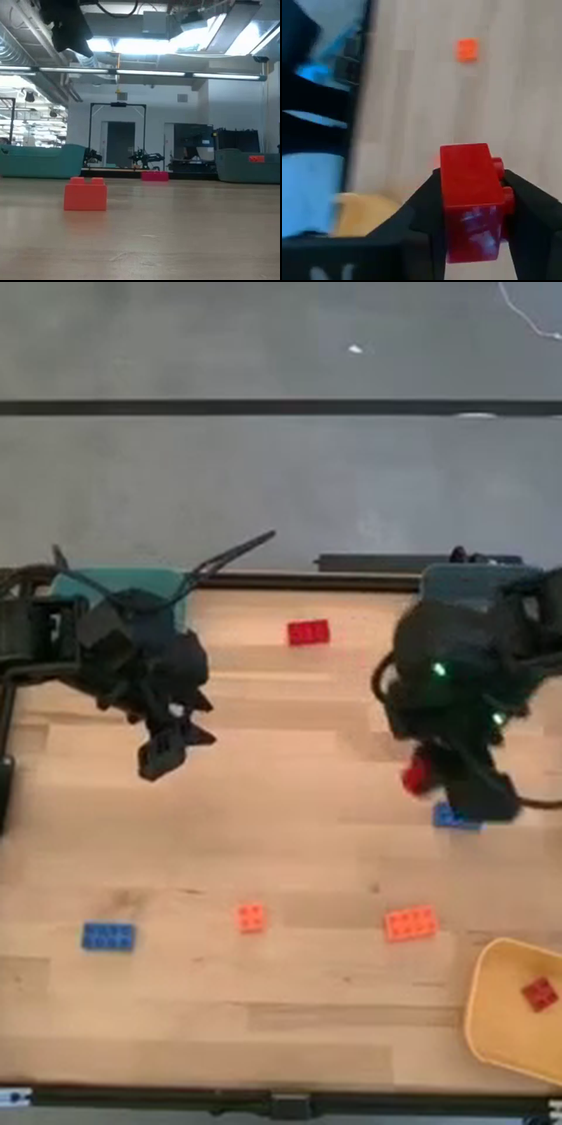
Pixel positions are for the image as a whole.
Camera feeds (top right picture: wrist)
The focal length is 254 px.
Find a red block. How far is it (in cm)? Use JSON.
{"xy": [471, 197], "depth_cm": 8.2}
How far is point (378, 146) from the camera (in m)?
0.474
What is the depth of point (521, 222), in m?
0.080
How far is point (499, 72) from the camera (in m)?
0.418
